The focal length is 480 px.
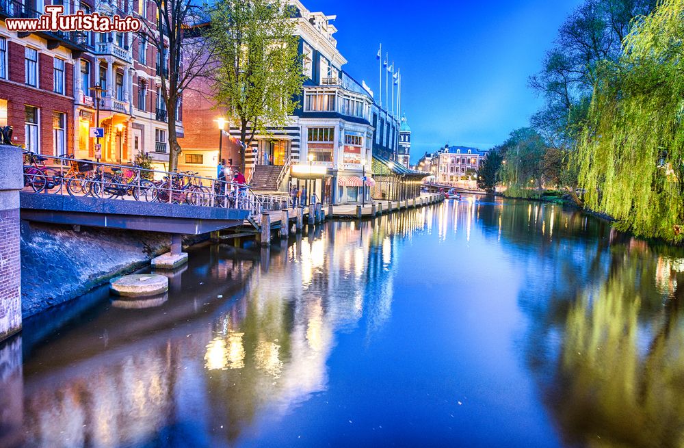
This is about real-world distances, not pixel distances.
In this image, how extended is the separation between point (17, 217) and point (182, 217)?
728 centimetres

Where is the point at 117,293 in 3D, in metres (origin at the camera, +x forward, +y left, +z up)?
(15.03, 7.10, -2.18)

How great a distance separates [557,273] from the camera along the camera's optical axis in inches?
858

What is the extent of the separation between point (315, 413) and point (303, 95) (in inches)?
1835

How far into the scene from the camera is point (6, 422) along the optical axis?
7773 millimetres

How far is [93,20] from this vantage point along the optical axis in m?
21.3

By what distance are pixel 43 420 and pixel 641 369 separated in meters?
12.2

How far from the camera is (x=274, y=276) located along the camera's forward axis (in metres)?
19.1

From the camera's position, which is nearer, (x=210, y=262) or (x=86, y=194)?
(x=86, y=194)

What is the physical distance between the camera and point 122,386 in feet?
30.1

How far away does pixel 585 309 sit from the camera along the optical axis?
51.9 feet

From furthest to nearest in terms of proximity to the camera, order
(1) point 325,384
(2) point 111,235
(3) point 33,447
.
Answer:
(2) point 111,235 → (1) point 325,384 → (3) point 33,447

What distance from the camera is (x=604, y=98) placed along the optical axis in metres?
23.8

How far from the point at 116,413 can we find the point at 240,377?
2371mm

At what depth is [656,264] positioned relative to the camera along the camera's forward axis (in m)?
23.9

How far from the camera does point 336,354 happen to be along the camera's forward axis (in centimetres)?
1120

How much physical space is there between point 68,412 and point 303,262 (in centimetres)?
1428

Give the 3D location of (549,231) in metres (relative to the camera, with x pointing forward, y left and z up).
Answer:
(39.66, -17.30, -0.63)

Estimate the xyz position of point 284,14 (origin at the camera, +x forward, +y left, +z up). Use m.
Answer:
(31.94, 3.83, 14.10)

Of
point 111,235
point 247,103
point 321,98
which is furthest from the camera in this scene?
point 321,98

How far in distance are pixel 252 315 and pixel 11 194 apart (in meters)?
6.68

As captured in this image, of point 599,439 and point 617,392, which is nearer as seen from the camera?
point 599,439
